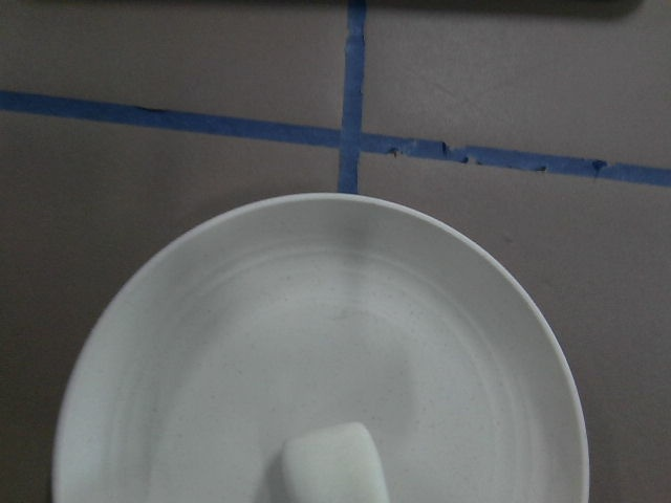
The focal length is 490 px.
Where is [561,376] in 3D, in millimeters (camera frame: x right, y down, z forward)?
(93, 50, 201)

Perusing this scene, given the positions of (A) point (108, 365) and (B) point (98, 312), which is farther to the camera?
(B) point (98, 312)

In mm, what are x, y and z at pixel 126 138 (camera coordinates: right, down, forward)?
(-99, -54, 230)

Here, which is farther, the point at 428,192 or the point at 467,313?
the point at 428,192

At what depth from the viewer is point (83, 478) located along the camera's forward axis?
0.585 ft

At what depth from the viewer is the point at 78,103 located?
23.2cm

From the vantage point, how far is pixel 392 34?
25.9 cm

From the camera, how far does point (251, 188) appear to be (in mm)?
231

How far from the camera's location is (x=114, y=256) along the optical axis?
217 mm

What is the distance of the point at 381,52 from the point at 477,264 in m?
0.125

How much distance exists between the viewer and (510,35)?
0.878 ft

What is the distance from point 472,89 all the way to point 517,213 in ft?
0.230

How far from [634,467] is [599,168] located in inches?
5.72

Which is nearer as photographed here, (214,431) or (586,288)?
(214,431)

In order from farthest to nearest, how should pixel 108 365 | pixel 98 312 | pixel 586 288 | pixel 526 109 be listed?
pixel 526 109, pixel 586 288, pixel 98 312, pixel 108 365

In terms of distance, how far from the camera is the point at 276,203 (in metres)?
0.202

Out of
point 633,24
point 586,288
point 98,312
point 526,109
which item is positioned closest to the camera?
point 98,312

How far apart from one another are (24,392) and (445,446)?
0.177 meters

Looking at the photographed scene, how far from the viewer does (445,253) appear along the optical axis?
8.36 inches

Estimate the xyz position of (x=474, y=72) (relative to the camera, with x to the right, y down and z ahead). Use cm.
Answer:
(7.4, -9.7, 25.9)

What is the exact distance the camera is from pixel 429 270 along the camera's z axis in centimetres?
21.6

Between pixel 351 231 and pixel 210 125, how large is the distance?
0.291ft

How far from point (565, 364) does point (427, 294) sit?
6.3 cm
